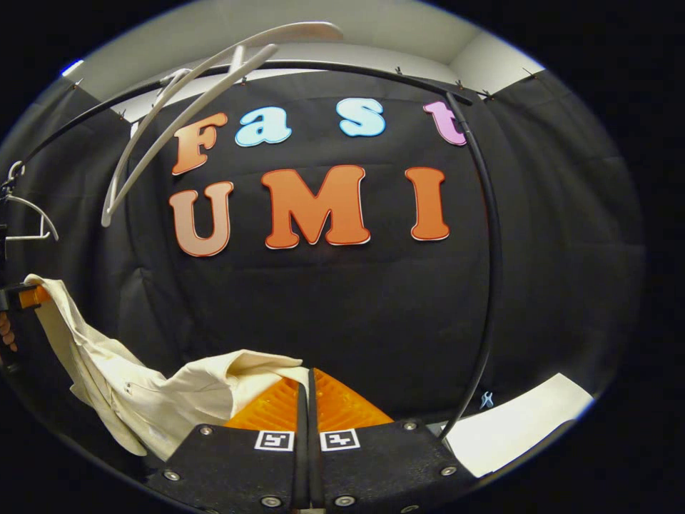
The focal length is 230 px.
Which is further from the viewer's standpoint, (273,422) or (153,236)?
(153,236)

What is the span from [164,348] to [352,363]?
2.939 feet

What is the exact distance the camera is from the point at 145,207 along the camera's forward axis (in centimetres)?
76.1

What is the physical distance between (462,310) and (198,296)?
112.5 cm

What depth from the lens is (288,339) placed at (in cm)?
83.8

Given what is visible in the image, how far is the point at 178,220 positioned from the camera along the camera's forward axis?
79.2 centimetres

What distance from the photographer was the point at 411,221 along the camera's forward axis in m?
0.81

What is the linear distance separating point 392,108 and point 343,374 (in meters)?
1.32

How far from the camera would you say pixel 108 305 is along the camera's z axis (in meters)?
0.54

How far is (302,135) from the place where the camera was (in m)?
0.78

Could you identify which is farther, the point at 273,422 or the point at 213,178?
the point at 213,178

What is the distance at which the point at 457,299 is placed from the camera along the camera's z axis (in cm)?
82.6

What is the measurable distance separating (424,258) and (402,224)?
0.532ft

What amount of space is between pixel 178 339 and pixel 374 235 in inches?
42.54

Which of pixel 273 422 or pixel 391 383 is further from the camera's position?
pixel 391 383

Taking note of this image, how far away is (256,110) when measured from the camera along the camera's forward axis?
76.5 cm

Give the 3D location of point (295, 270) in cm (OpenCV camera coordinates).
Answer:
(-17.0, 5.5, 81.6)

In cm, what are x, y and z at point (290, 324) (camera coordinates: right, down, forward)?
(-19.8, 30.0, 83.3)

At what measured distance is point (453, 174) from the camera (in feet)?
2.61

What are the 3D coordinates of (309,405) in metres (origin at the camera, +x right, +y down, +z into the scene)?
(-0.013, 0.086, 0.092)

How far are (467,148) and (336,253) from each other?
80.1 cm
